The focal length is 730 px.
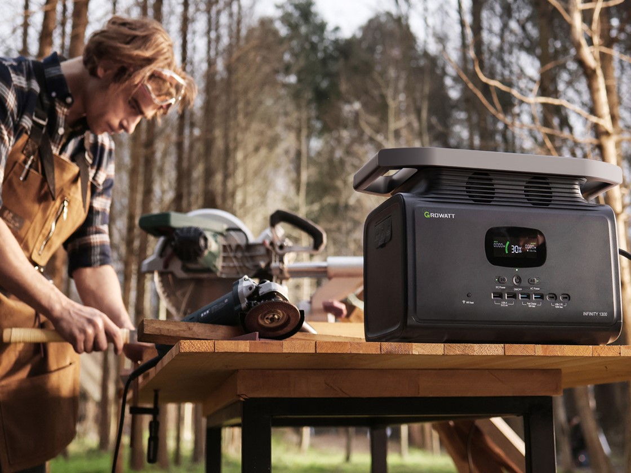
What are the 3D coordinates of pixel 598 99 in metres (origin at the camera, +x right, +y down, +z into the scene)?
(1.73, -0.83, 4.47)

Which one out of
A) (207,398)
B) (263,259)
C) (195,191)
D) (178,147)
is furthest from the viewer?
(195,191)

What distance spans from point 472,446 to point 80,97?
192 cm

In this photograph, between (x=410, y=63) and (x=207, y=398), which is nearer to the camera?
(x=207, y=398)

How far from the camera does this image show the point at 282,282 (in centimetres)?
312

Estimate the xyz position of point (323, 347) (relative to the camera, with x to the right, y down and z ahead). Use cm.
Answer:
(1, 20, 130)

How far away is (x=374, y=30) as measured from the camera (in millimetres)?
21781

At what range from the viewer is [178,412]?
10.1m

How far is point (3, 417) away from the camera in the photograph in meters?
2.32

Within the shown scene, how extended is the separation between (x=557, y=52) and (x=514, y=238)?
12.5 m

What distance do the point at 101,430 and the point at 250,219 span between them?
6493mm

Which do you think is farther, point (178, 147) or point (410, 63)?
point (410, 63)

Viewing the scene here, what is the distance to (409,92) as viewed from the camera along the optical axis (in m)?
15.2

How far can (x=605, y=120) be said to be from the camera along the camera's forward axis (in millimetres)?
4445

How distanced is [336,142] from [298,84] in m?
2.24

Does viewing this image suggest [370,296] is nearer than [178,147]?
Yes

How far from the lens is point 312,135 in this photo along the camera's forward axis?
22.2 m

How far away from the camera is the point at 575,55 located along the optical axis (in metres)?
4.68

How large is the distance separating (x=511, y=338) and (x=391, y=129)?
44.4 feet

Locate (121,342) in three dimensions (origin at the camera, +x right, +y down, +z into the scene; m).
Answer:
(-0.52, 0.29, 1.98)

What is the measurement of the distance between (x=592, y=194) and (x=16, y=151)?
67.9 inches

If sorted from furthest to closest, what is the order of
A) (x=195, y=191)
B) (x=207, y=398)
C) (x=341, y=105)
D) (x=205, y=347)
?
(x=341, y=105)
(x=195, y=191)
(x=207, y=398)
(x=205, y=347)

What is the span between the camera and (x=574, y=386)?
2160mm
